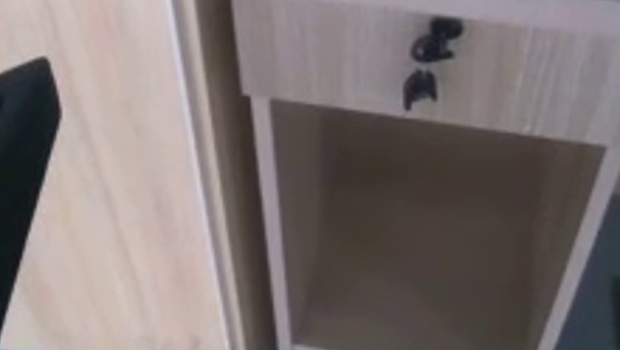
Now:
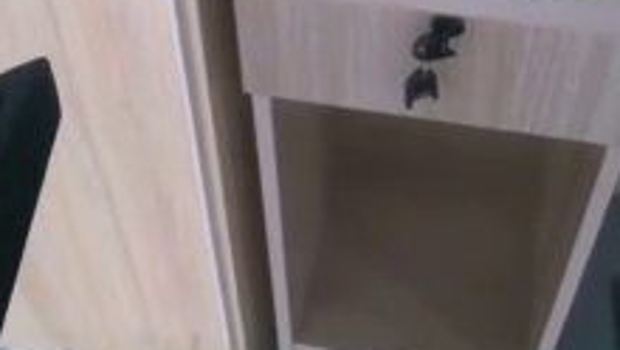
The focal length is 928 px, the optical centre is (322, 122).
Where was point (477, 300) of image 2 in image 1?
[477, 301]
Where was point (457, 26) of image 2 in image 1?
[456, 28]
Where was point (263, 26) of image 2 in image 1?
[261, 28]
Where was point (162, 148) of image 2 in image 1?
[160, 150]
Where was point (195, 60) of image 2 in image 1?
[194, 62]
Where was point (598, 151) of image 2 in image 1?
[597, 152]
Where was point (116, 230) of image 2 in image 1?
[116, 231]
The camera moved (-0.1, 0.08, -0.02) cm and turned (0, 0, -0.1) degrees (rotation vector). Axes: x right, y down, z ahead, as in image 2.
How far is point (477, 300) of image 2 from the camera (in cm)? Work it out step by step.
In image 1: (477, 301)
Lens distortion: small
Without the rotation = (477, 301) rotated by (0, 0, 0.1) degrees = (477, 301)
Shift in y = 301 − 300 = 1 px, too small to triangulate
Depth by eye ≈ 95.6 cm
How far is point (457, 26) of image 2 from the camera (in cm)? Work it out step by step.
In image 1: (456, 28)
Lens distortion: small
Without the rotation = (456, 28) rotated by (0, 0, 0.1) degrees = (456, 28)
Shift in y = 28 − 26 = 2 px, too small to triangulate
Depth by eye ≈ 55.4 cm
